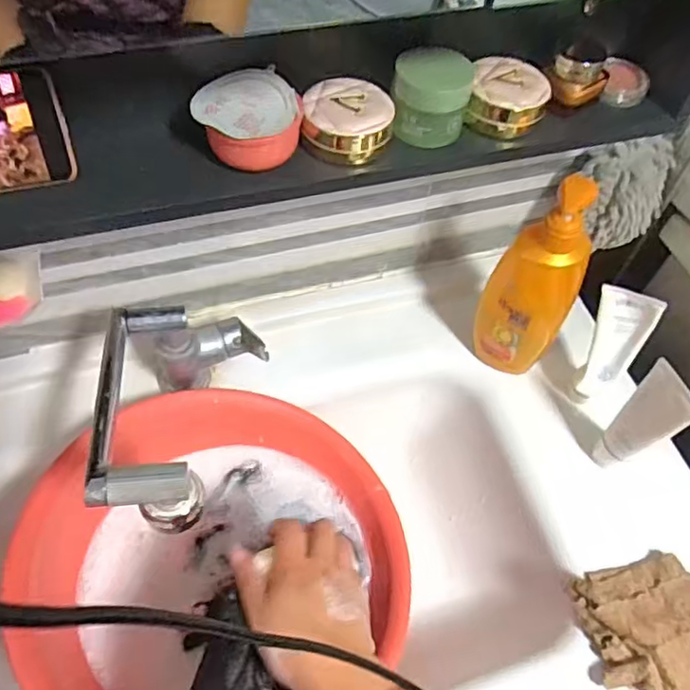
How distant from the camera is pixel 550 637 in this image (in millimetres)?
654

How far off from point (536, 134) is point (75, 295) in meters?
0.468

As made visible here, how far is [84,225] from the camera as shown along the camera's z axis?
472mm

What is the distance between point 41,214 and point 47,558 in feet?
1.022

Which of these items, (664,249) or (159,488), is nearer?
(159,488)

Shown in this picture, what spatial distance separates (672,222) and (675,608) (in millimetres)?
421

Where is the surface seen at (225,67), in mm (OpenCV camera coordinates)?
(-91, -211, 471)

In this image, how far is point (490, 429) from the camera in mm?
724

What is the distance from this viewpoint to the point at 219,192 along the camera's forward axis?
0.512 meters

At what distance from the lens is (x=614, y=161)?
65.4 cm

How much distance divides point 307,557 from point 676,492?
16.57 inches

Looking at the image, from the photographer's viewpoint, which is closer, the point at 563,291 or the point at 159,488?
the point at 159,488

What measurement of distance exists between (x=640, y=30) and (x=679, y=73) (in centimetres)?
5.0

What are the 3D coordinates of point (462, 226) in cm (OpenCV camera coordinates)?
(14.2, -14.4, 75.0)

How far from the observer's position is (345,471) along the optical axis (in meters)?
0.702

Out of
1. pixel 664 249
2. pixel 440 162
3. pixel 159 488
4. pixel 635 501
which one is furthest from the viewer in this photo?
pixel 664 249

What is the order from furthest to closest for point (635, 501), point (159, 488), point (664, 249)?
point (664, 249), point (635, 501), point (159, 488)

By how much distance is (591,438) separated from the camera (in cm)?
69.4

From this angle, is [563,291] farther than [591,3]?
Yes

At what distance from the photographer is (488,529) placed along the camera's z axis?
72.6 centimetres

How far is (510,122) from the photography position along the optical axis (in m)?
0.519

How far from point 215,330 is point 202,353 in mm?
29

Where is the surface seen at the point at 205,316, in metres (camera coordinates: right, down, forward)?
(-0.163, -0.034, 0.723)
